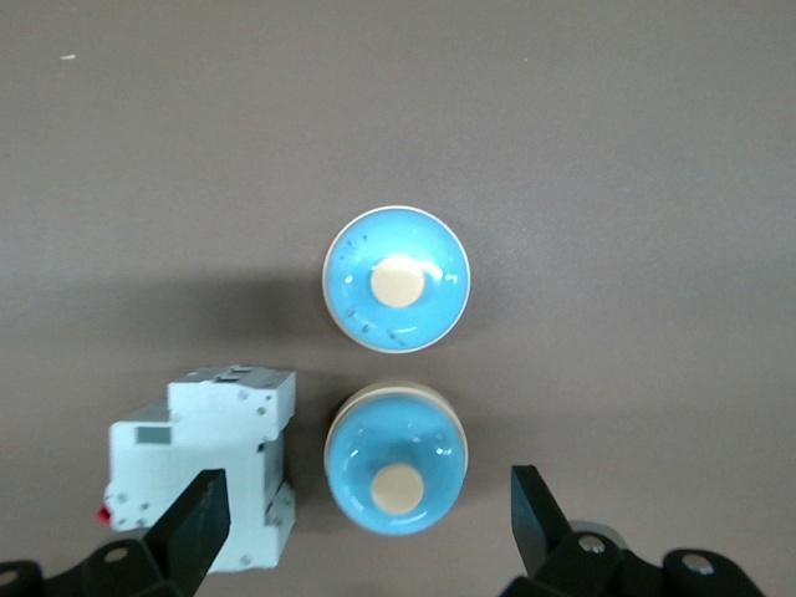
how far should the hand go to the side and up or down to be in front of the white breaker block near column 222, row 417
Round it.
6 cm left, then 1 cm up
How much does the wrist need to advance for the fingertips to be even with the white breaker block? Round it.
3 cm
